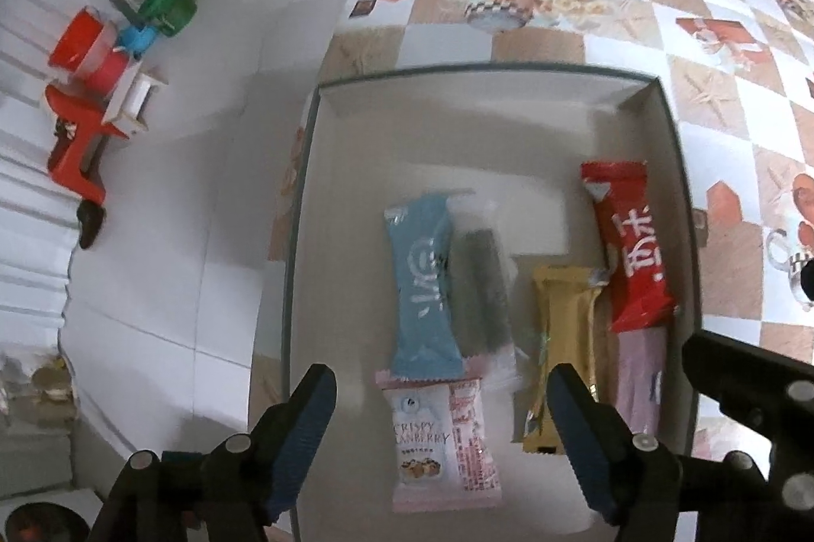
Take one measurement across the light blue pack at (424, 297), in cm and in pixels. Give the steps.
True size ~ 10.2 cm
Edges: (421, 196), (427, 381)
Apparent size = sqrt((427 - 421)**2 + (381 - 196)**2) = 185 px
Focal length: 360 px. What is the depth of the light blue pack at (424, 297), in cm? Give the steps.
Distance = focal length * true size / apparent size = 360 * 10.2 / 185 = 19.8 cm
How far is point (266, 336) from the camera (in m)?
0.22
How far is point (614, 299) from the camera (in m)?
0.17
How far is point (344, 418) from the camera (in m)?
0.20
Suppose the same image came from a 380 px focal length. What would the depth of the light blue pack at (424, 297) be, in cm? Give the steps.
Distance = focal length * true size / apparent size = 380 * 10.2 / 185 = 21.0 cm
